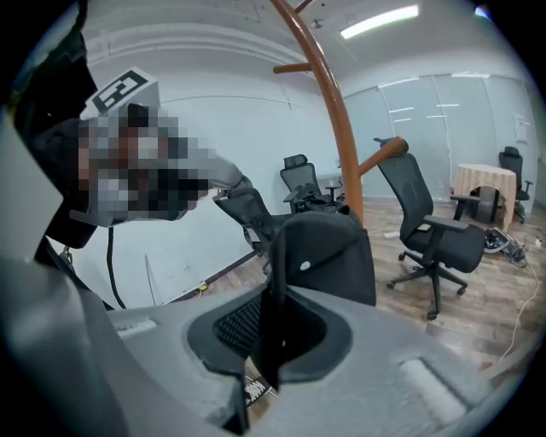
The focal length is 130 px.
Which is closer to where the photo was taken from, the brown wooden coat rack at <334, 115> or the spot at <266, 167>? brown wooden coat rack at <334, 115>
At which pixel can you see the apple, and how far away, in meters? Apple not visible
